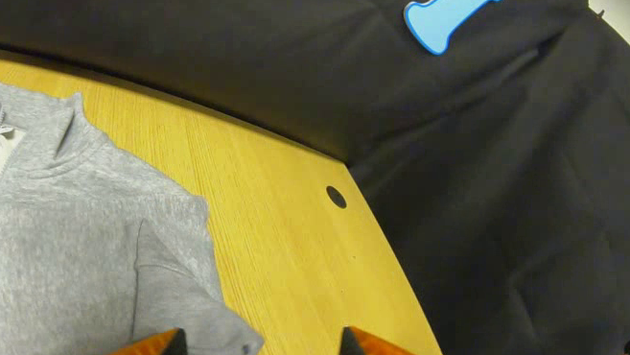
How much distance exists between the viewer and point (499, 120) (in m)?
0.570

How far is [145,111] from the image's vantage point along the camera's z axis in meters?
0.327

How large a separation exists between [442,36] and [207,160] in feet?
1.537

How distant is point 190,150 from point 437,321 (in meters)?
0.644

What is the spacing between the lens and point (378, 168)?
69.0 centimetres

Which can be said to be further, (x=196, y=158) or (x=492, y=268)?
(x=492, y=268)

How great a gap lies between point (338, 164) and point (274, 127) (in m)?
0.211

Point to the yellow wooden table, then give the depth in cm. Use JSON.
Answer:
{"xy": [272, 242], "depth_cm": 33.6}

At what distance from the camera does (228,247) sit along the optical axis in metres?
0.285

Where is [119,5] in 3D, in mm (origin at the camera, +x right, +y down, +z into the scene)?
(-204, -231, 241)

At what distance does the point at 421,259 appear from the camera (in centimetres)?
65.5

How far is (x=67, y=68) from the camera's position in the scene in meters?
0.271

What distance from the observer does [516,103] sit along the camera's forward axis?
54.9 centimetres

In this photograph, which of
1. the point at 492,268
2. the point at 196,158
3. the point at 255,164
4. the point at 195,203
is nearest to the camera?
the point at 195,203

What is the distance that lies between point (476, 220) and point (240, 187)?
522mm

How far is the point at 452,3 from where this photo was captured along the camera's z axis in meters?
0.414

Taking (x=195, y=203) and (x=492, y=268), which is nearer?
(x=195, y=203)

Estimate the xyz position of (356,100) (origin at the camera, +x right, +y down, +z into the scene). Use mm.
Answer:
(75, -154, 522)
